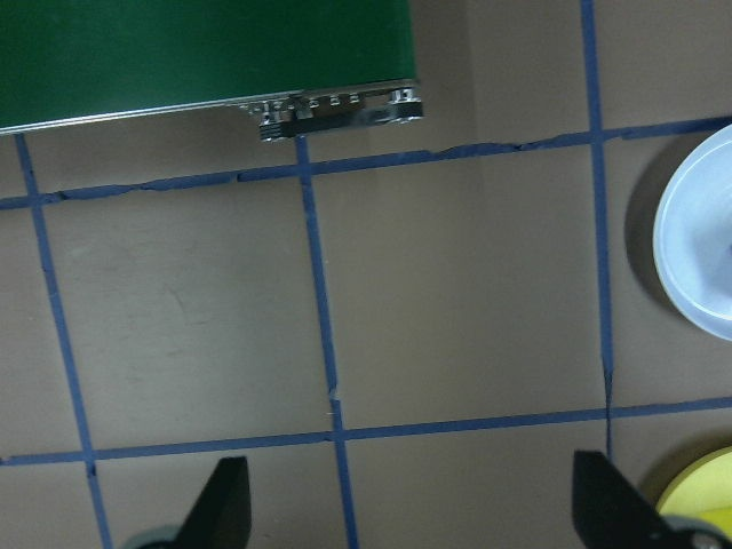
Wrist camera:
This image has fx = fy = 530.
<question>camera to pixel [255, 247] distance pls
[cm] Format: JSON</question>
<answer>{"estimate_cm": 46}</answer>
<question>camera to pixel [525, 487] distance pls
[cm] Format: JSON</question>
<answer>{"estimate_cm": 48}</answer>
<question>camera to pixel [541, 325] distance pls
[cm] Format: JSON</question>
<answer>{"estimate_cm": 46}</answer>
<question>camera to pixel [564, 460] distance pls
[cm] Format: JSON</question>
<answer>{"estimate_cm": 48}</answer>
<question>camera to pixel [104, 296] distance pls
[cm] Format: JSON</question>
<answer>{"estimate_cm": 47}</answer>
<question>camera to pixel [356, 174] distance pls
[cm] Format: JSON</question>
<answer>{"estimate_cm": 44}</answer>
